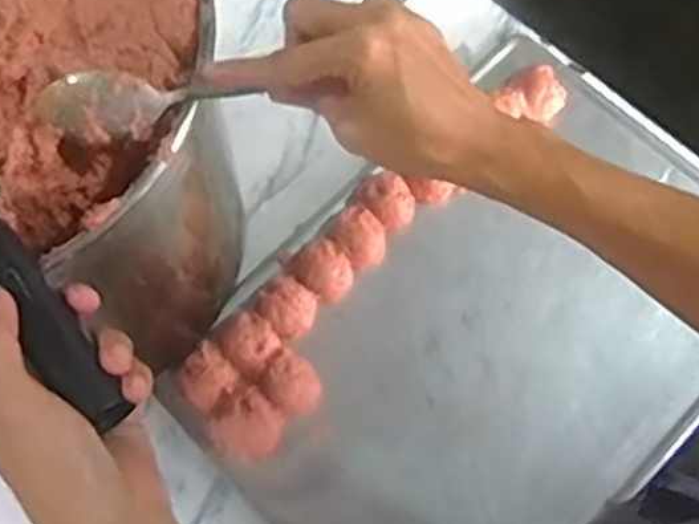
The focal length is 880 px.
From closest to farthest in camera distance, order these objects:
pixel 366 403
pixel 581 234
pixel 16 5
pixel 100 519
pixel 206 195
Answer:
pixel 100 519 → pixel 581 234 → pixel 16 5 → pixel 206 195 → pixel 366 403

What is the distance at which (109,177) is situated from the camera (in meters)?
0.48

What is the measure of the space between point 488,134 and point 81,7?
232 mm

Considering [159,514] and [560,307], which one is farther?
[560,307]

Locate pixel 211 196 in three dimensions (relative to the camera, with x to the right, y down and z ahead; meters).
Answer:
(-0.100, -0.047, 0.638)

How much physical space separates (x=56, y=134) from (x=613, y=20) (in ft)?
4.65

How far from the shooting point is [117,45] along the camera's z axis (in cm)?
46.5

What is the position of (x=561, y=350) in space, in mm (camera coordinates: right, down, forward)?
(171, 71, 714)

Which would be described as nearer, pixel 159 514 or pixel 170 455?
pixel 159 514

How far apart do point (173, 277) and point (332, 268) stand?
13.3 cm

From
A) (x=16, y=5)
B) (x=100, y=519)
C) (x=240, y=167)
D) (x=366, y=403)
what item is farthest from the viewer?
(x=240, y=167)

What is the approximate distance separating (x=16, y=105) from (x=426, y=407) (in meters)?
0.39

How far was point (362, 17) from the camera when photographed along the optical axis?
0.41 m

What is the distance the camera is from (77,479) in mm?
343

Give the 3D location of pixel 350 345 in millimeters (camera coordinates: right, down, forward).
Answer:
(1, 67, 715)

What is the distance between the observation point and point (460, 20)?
2.658ft

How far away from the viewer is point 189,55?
0.47m

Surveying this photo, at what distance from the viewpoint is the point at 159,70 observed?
1.527ft

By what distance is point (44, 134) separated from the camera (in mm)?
445

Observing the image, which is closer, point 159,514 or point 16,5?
point 159,514

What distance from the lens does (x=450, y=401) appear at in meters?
0.70

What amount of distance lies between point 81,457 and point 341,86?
204 mm

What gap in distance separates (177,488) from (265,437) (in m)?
0.08
